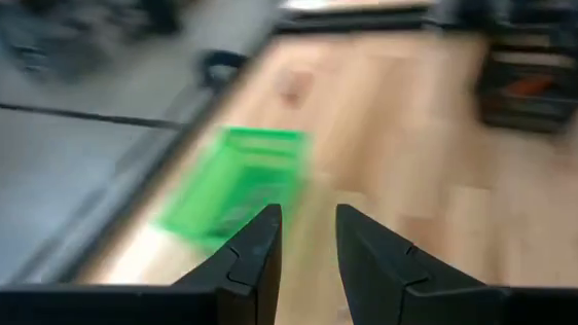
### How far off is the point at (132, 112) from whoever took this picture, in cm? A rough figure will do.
246 centimetres

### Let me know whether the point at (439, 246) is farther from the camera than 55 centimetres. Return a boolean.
False

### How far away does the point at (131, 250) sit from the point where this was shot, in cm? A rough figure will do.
38 centimetres

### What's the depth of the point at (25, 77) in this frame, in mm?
3527 millimetres

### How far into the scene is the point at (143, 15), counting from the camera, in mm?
3483 millimetres

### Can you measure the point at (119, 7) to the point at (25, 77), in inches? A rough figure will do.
51 inches

